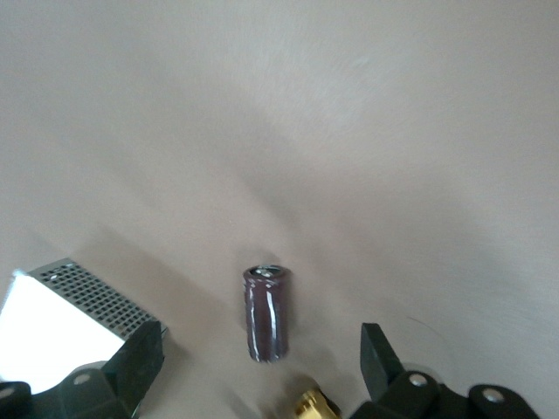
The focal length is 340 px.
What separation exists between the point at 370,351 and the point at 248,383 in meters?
0.17

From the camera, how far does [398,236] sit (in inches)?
8.90

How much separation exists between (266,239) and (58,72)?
205 mm

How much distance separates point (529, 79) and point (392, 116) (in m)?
0.08

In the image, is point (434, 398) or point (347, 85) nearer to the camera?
point (434, 398)

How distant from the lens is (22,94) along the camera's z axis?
0.874ft

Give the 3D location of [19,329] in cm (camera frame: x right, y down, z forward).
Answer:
(-20.1, 8.9, 25.7)

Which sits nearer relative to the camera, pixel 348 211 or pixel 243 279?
pixel 348 211

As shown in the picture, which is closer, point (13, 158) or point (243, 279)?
point (243, 279)

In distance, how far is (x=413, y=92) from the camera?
0.21m

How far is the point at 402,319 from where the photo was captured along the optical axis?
9.23 inches

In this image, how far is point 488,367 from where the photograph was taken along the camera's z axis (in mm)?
228

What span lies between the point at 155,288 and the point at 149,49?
0.592 ft

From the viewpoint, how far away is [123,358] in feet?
0.39

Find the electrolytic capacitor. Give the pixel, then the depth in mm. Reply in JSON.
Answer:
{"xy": [265, 313], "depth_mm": 229}

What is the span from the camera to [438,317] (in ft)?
0.75

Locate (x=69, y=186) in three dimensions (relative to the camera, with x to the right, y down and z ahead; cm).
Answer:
(-17.2, -2.2, 27.2)

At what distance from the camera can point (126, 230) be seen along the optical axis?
0.879 ft
